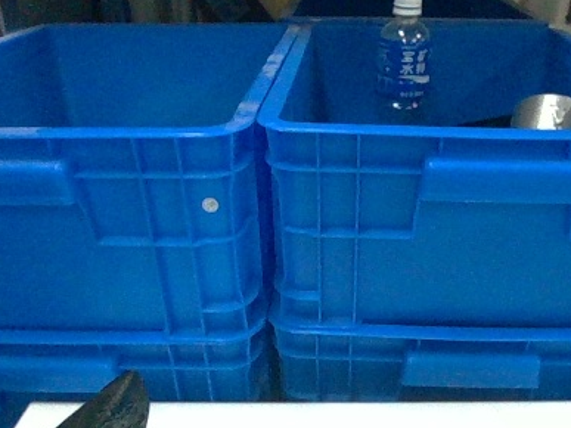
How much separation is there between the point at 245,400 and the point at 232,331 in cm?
7.0

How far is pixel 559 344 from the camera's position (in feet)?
1.377

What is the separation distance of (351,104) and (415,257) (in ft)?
1.277

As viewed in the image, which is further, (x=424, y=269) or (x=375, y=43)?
(x=375, y=43)

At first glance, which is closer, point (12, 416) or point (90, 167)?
point (90, 167)

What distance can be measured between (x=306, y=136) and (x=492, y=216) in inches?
5.21

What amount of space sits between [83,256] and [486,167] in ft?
0.870

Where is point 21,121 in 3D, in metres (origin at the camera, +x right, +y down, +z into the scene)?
(-0.276, -0.096, 0.666)

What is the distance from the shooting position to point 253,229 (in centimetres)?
42.0

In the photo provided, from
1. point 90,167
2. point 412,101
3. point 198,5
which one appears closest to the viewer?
point 90,167

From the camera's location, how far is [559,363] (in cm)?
42.6

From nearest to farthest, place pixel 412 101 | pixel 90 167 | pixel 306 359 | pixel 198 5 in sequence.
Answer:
1. pixel 90 167
2. pixel 306 359
3. pixel 412 101
4. pixel 198 5

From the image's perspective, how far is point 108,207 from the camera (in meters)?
0.387

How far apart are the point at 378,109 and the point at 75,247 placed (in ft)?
1.336

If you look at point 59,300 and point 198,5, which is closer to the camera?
point 59,300

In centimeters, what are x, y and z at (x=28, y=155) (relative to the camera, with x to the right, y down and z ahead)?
(-15.2, -3.4, 37.5)

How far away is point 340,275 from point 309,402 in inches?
4.86

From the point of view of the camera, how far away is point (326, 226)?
0.400 m

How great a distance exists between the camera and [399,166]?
1.220 ft

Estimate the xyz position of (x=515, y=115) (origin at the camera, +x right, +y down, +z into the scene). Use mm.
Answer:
(225, -96, 572)

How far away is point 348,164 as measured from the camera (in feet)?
1.230

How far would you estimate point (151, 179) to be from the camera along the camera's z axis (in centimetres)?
37.6

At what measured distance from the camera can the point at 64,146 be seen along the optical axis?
1.209ft
